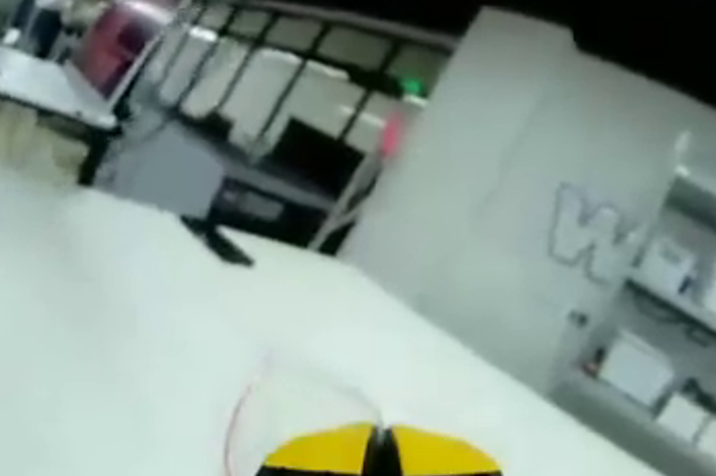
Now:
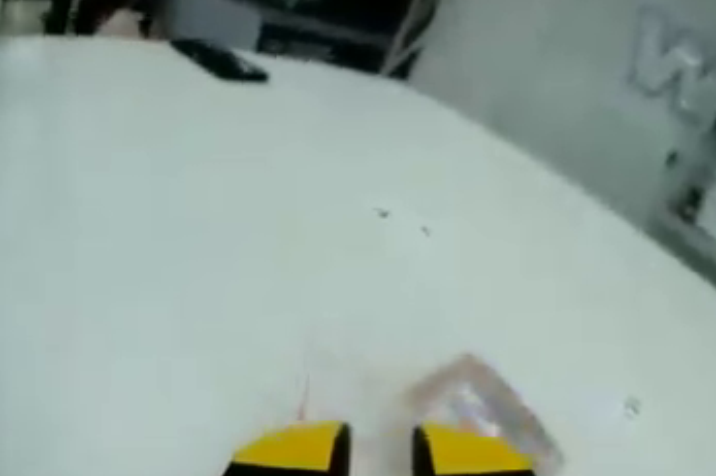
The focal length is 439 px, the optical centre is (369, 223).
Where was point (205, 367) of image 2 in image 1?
[264, 447]
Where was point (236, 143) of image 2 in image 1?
[245, 321]
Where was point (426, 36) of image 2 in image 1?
[366, 203]
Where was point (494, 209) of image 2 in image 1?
[406, 376]
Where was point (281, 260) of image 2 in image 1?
[287, 401]
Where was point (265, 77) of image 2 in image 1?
[252, 262]
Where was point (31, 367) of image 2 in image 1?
[188, 439]
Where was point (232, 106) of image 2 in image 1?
[234, 288]
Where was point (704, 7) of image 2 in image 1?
[622, 180]
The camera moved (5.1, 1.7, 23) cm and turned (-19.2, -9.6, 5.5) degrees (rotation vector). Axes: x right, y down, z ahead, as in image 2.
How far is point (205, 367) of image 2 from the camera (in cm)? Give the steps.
In image 1: (264, 447)
Lens distortion: too large to triangulate
Estimated depth ≈ 16.3 cm
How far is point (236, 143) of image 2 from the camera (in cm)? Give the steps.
In image 1: (245, 321)
Lens distortion: small
Without the rotation = (245, 321) rotated by (19.2, 9.6, -5.5) degrees = (326, 179)
Shift in x = 326 − 236 = 90 px
Pixels from centre = 326 − 369 = -43 px
Depth = (focal length × move right − pixels from centre × move ahead) / shift = (439 × 5.1 − (-43) × 23) / 90 = (2238.9 − (-989)) / 90 = 3227.9 / 90 = 35.9 cm
